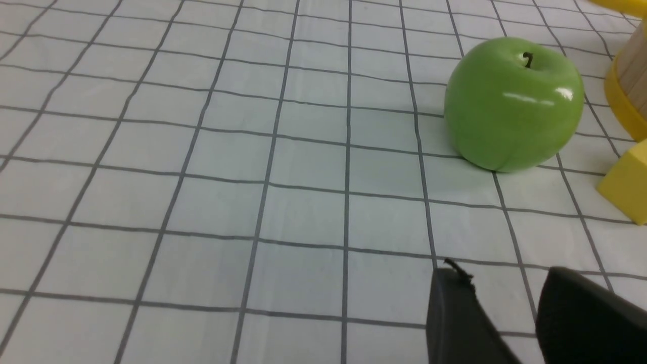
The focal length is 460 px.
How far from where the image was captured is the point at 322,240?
24.8 centimetres

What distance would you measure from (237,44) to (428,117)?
0.159 m

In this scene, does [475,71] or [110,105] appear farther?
[110,105]

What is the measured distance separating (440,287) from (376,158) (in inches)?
7.69

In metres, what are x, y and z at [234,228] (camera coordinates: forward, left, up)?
(0.246, 0.049, -0.022)

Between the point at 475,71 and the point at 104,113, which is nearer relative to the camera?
the point at 475,71

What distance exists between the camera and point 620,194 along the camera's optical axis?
0.286 m

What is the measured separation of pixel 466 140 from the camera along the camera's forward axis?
27.8 cm

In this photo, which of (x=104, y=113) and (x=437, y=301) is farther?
(x=104, y=113)

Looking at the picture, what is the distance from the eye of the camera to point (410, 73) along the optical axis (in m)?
0.361

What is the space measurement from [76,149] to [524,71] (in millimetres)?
260

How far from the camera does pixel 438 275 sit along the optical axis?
4.22 inches

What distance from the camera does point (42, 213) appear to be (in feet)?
0.783

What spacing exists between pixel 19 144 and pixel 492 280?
0.914 ft

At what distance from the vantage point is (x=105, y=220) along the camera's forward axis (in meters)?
0.240

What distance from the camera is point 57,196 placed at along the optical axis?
0.247 m

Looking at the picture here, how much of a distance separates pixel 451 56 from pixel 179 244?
0.894 ft

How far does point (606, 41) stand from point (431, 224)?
0.312m

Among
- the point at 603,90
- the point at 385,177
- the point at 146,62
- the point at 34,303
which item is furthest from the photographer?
the point at 603,90

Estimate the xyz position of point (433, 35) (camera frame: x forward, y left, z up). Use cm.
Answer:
(40.5, -9.6, 13.5)

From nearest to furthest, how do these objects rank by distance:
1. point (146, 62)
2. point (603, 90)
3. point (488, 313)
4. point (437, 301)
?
point (437, 301) < point (488, 313) < point (146, 62) < point (603, 90)

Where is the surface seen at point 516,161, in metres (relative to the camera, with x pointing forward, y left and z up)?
(0.275, -0.115, 0.016)

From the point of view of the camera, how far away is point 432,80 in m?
0.358
